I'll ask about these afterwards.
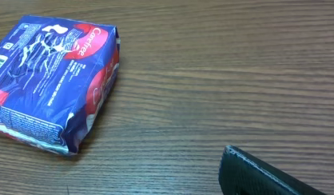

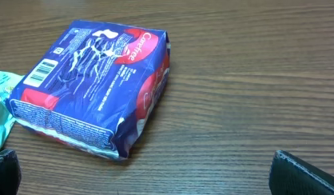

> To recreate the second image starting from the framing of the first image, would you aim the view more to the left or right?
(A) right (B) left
B
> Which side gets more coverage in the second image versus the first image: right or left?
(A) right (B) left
B
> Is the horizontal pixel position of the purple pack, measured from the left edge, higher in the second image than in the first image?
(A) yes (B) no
A
